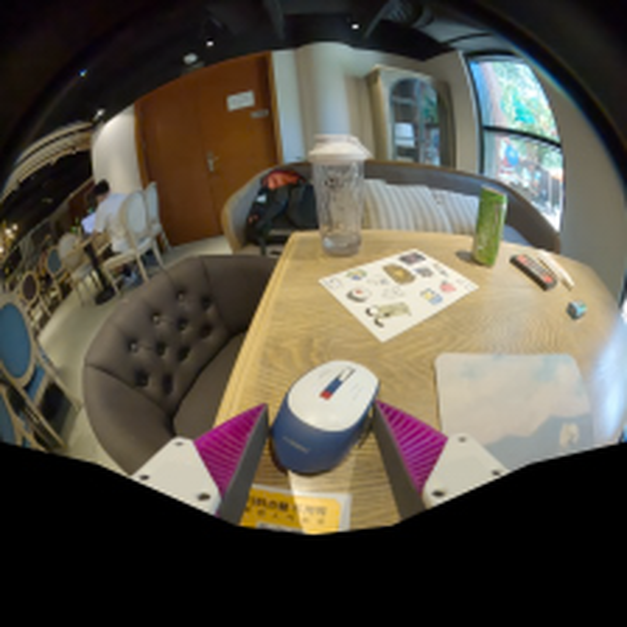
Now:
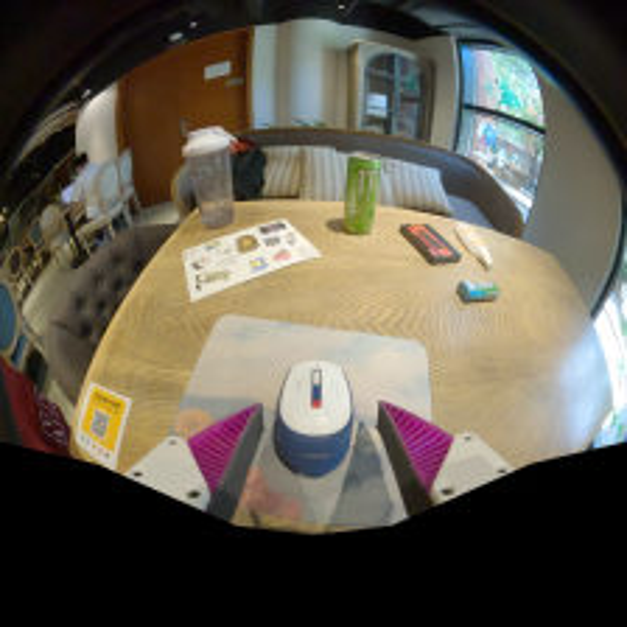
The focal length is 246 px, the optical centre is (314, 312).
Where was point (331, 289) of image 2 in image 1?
[507, 319]
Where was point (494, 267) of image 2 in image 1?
[573, 287]
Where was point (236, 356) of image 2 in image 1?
[478, 397]
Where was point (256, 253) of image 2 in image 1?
[418, 284]
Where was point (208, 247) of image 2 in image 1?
[354, 277]
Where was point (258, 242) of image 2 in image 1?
[411, 272]
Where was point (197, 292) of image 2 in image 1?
[381, 330]
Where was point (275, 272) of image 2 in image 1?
[454, 305]
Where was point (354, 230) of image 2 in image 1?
[484, 262]
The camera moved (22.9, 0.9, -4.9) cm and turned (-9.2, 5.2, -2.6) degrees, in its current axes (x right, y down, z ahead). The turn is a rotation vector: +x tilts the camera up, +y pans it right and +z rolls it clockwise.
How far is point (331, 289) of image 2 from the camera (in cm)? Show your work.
Match in image 1: (507, 319)
Lens distortion: too large to triangulate
Depth ≈ 34.2 cm
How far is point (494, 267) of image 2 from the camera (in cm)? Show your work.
Match in image 1: (573, 287)
Lens distortion: too large to triangulate
Depth ≈ 40.4 cm
